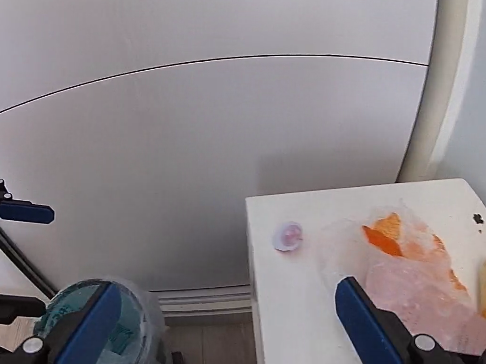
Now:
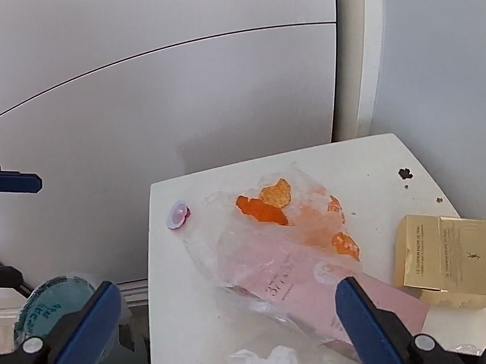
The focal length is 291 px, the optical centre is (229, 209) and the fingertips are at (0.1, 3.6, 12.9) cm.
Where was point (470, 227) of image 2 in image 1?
out of view
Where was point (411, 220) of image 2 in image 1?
out of view
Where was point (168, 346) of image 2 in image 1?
out of view
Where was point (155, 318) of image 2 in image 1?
[268, 347]
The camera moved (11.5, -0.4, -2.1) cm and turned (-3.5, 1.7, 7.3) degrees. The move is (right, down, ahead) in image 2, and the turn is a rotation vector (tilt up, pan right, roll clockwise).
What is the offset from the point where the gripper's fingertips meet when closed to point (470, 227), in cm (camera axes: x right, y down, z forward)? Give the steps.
Match in image 1: out of view, so can't triangulate
Estimated depth ≈ 21.6 cm
Right of the camera ≈ 24.3 cm
Down from the camera ≈ 1.8 cm
Offset = (right, down, depth) − fingertips = (24.3, 1.8, 21.6) − (0.1, 3.6, 12.9) = (24.2, -1.8, 8.7) cm
Between the fingers? no
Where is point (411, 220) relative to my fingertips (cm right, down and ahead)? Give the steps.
Match in image 1: out of view, so can't triangulate
Estimated depth ≈ 24.5 cm
Right of the camera ≈ 17.9 cm
Down from the camera ≈ 1.1 cm
Offset = (right, down, depth) − fingertips = (17.9, 1.1, 24.5) − (0.1, 3.6, 12.9) = (17.8, -2.5, 11.6) cm
Between the fingers? no
